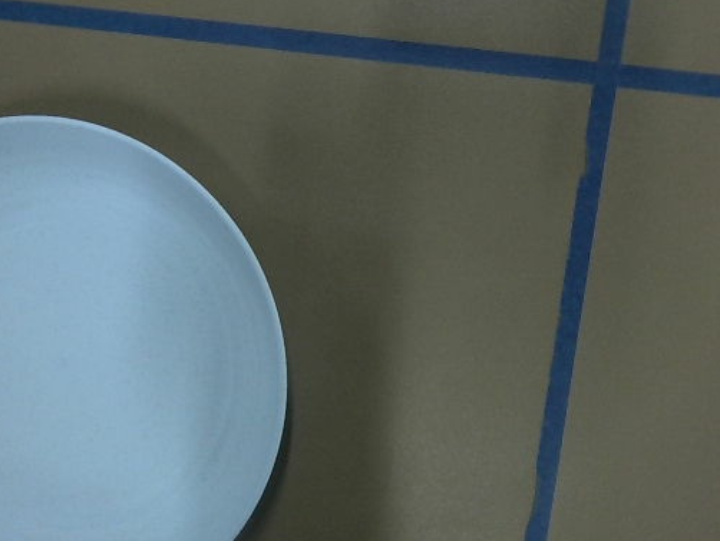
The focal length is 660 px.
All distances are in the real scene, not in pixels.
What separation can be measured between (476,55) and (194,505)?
0.244 metres

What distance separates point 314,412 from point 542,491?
0.111 meters

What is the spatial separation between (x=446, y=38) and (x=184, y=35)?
0.398 feet

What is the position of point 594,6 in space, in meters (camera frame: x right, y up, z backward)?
(0.103, 0.116, -0.287)

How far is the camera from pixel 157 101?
309 mm

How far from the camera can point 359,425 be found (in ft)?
1.031

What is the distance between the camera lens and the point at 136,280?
1.027ft

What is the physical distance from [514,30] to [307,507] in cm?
24.0

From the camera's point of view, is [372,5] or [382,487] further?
[382,487]

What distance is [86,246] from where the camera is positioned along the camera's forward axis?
31.4cm

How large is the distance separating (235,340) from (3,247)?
0.398ft

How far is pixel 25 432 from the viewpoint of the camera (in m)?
0.323

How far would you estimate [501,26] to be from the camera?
29.2 cm

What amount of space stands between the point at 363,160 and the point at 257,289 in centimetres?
7.6

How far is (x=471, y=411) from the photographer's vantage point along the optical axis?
1.013 ft

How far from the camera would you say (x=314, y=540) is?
0.322 meters

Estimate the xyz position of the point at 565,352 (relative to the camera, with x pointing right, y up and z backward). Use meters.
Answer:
(0.093, -0.037, -0.303)

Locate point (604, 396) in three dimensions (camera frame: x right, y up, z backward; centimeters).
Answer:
(11.1, -5.7, -30.3)

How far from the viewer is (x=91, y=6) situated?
12.09 inches
